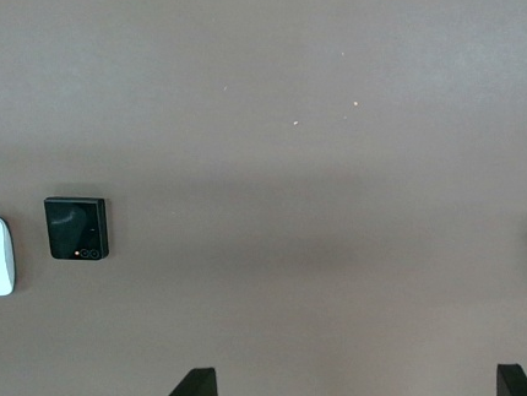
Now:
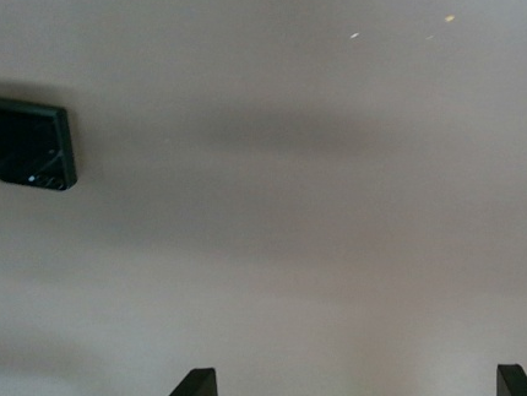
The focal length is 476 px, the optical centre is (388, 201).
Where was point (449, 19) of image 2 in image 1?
[355, 103]
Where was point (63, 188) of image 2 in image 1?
[98, 258]
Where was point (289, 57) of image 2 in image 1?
[254, 143]
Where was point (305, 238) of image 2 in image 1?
[279, 277]
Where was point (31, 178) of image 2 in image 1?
[76, 252]
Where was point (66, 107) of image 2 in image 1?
[105, 197]
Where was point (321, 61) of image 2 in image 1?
[276, 143]
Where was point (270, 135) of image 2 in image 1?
[246, 199]
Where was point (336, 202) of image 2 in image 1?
[298, 245]
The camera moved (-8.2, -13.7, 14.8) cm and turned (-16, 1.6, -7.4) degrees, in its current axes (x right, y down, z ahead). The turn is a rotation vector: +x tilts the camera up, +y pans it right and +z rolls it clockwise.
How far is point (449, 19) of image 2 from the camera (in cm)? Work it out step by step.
Same point in image 1: (355, 103)
Lens distortion: small
Without the rotation = (355, 103) rotated by (16, -1.6, 7.4) degrees = (361, -53)
Disparity in x = 361 - 449 = -88 px
Pixels from centre = 361 - 388 = -27 px
Depth = (focal length * move right - pixels from centre * move ahead) / disparity = (476 * (-8.2) - (-27) * 14.8) / (-88) = (-3903.2 - (-399.6)) / (-88) = -3503.6 / (-88) = 39.8 cm
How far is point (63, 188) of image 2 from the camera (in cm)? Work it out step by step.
Same point in image 1: (98, 258)
Lens distortion: small
Without the rotation = (98, 258) rotated by (16, -1.6, 7.4) degrees = (78, 84)
Disparity in y = 84 - 188 = -104 px
Pixels from centre = 84 - 201 = -117 px
Depth = (focal length * move down - pixels from centre * move ahead) / disparity = (476 * (-13.7) - (-117) * 14.8) / (-104) = (-6521.2 - (-1731.6)) / (-104) = -4789.6 / (-104) = 46.1 cm
